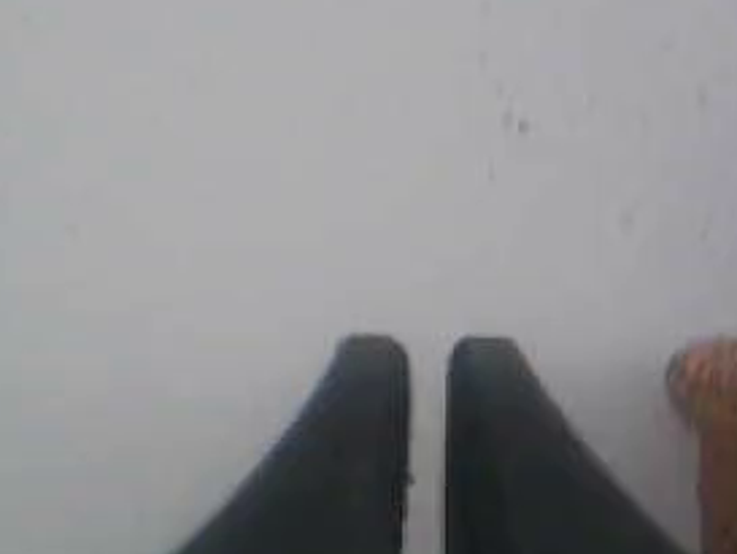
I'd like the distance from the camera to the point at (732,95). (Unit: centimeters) Looks like 66.7 centimeters.
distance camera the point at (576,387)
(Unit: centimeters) It's about 69.1 centimeters away.
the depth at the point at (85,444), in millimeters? Around 701 millimeters.
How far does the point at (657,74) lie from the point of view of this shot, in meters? Looks like 0.667 meters.
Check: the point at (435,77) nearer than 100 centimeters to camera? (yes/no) yes
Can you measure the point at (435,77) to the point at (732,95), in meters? They're about 0.153 meters apart.
